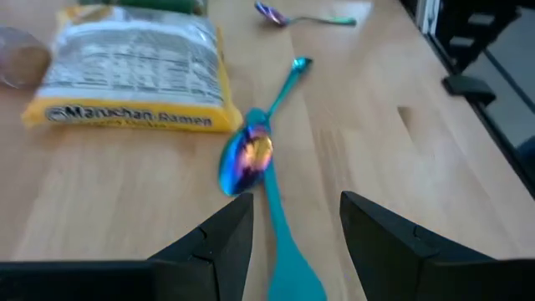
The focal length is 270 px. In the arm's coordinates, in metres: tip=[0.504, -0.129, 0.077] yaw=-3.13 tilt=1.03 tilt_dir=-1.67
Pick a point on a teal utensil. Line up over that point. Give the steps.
Teal utensil: pixel (280, 226)
Spot straight below the gripper: (265, 257)
Offset right in the image: about 0.009 m
Offset up in the image: about 0.020 m
Image right, in the arm's axes = (cos(yaw), sin(yaw)) = (cos(-3.13), sin(-3.13)) = (-1.000, -0.012)
Image up, in the arm's axes = (-sin(yaw), cos(yaw)) = (0.012, -1.000)
Move = offset right * image right + offset up * image up = 0.009 * (-1.000, -0.012) + 0.020 * (0.012, -1.000) = (-0.009, -0.020) m
Target = tip + move = (0.504, -0.129) + (-0.009, -0.020) = (0.495, -0.149) m
Distance to move = sqrt((-0.009)^2 + (-0.020)^2) = 0.022 m
Already lined up (within 0.02 m)? 0.022 >= 0.02, so no
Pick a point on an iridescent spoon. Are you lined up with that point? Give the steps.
Iridescent spoon: pixel (247, 159)
Spot straight below the gripper: (265, 257)
Offset right in the image: about -0.017 m
Offset up in the image: about 0.057 m
Image right, in the arm's axes = (cos(yaw), sin(yaw)) = (cos(-3.13), sin(-3.13)) = (-1.000, -0.012)
Image up, in the arm's axes = (-sin(yaw), cos(yaw)) = (0.012, -1.000)
Move = offset right * image right + offset up * image up = -0.017 * (-1.000, -0.012) + 0.057 * (0.012, -1.000) = (0.018, -0.057) m
Target = tip + move = (0.504, -0.129) + (0.018, -0.057) = (0.522, -0.186) m
Distance to move = sqrt(0.018^2 + (-0.057)^2) = 0.060 m
Lined up (within 0.02 m)? 0.060 >= 0.02, so no
